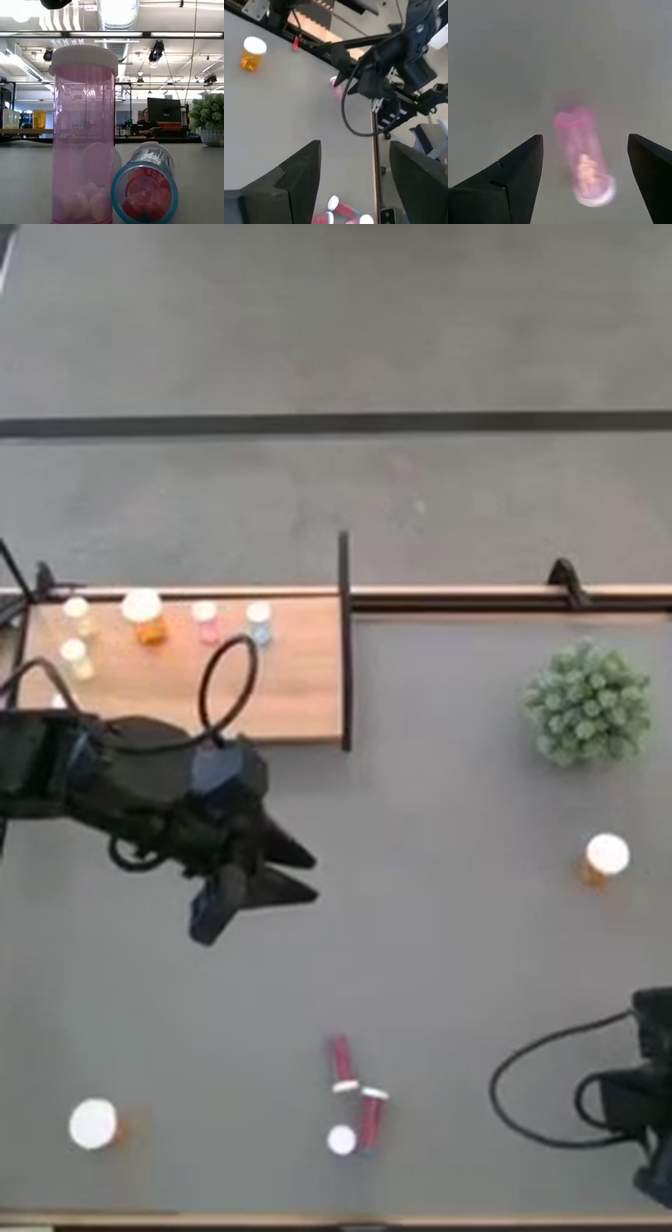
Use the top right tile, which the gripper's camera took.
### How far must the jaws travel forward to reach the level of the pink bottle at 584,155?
16 mm.

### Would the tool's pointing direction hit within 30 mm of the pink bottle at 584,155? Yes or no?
Yes.

